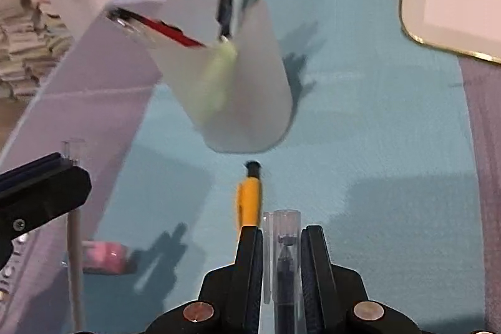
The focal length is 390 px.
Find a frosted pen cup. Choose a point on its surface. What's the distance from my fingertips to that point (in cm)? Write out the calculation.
Where the fingertips would meet: at (283, 243), depth ≈ 12.9 cm
Frosted pen cup: at (233, 87), depth ≈ 21.4 cm
Forward = object depth − fingertip depth = 21.4 − 12.9 = 8.5 cm
Right of the fingertips ≈ -2.8 cm
Down from the fingertips ≈ -6.5 cm
Straight-line distance = √(forward² + right² + down²) = √(8.5² + (-2.8)² + (-6.5)²) = 11.1 cm
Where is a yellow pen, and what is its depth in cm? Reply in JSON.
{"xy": [250, 189], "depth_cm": 23.5}
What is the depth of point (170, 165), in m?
0.271
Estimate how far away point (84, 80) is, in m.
0.365
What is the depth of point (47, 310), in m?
0.214
